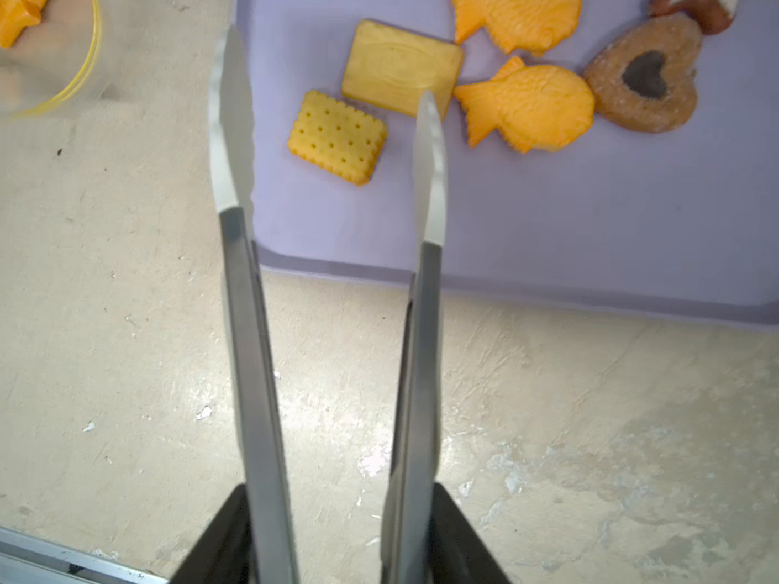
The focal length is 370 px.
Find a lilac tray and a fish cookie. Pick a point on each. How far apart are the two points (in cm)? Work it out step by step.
Lilac tray: pixel (711, 221), depth ≈ 18.9 cm
Fish cookie: pixel (524, 5), depth ≈ 17.8 cm
Gap across the image ≈ 13.8 cm
Depth gap = 18.9 - 17.8 = 1.1 cm
Total distance = sqrt(gap across the image^2 + depth gap^2) = sqrt(13.8^2 + 1.1^2) = 13.8 cm
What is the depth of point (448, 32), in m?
0.199
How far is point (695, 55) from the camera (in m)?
0.178
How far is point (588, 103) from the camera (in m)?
0.178
